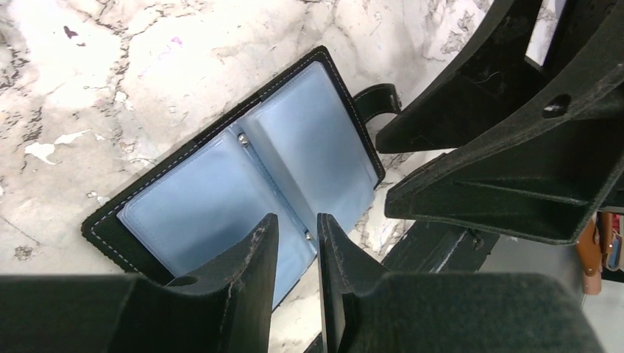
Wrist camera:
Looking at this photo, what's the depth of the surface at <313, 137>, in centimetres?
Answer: Looks like 18.7 centimetres.
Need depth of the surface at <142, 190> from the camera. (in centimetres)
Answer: 13.5 centimetres from the camera.
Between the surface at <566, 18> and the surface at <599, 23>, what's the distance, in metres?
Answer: My estimate is 0.026 metres.
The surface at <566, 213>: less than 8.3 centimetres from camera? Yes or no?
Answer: no
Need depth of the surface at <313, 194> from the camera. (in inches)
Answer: 7.5 inches, roughly.
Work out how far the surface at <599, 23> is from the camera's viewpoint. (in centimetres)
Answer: It's roughly 12.1 centimetres from the lens.
